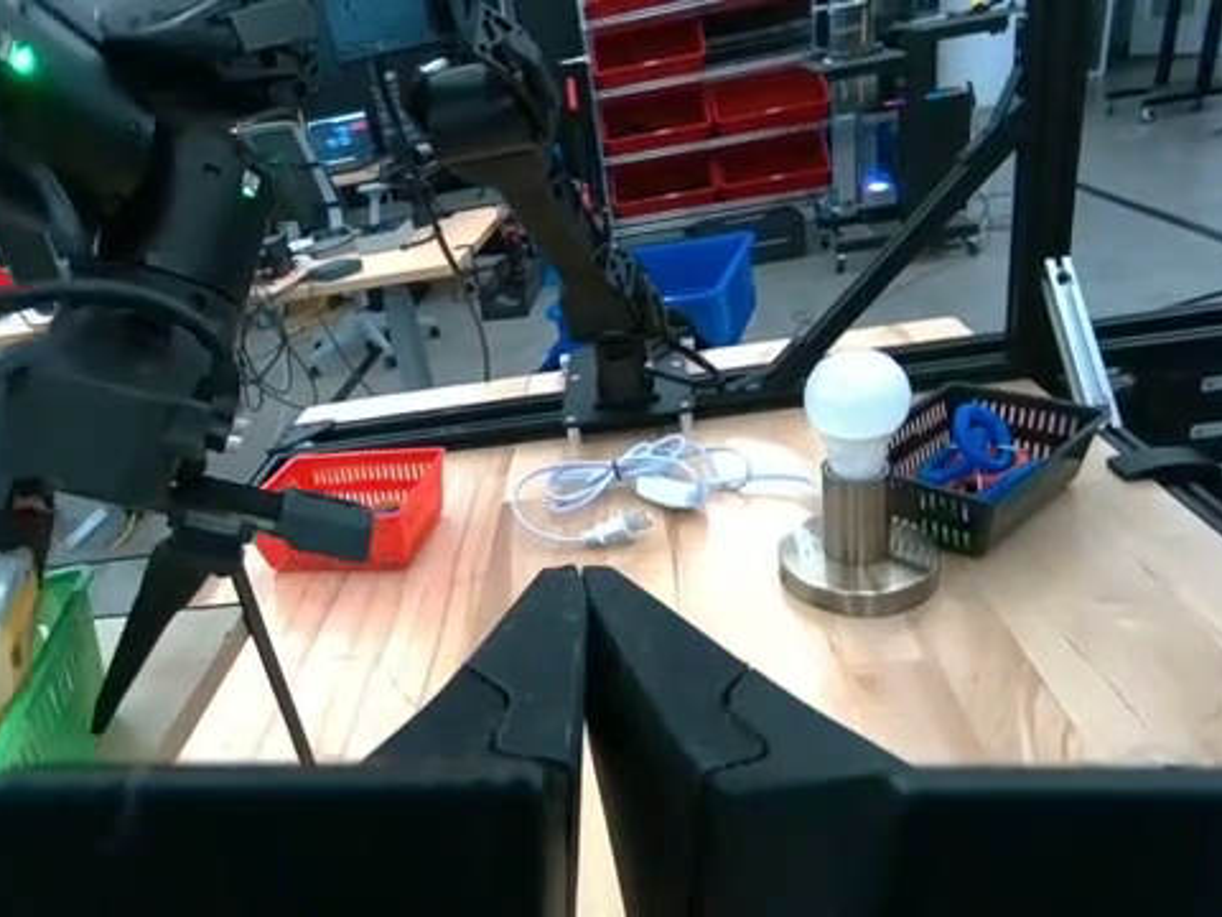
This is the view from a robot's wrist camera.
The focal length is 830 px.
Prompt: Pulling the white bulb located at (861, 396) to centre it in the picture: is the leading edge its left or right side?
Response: left

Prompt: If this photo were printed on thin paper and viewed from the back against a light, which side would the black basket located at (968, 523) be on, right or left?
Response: left

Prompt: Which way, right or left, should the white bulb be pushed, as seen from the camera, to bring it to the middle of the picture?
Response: left

